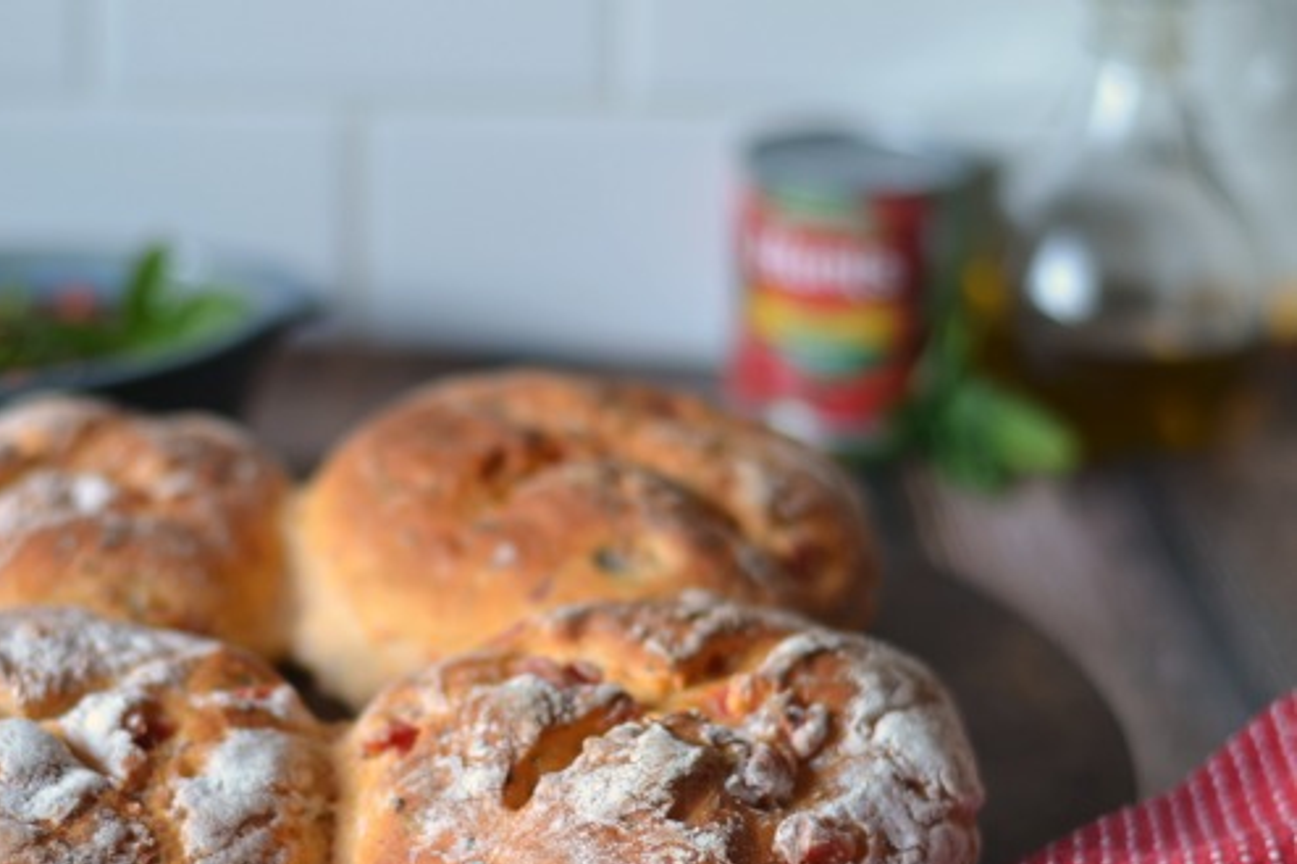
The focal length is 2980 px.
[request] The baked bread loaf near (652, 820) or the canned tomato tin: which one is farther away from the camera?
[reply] canned tomato tin
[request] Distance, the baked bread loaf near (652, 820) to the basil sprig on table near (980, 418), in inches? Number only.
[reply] 14.9
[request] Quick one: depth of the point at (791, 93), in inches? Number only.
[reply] 43.0
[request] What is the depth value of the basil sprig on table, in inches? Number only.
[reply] 40.7
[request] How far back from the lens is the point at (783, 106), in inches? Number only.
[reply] 43.1
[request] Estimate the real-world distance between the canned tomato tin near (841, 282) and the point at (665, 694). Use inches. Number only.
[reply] 12.4
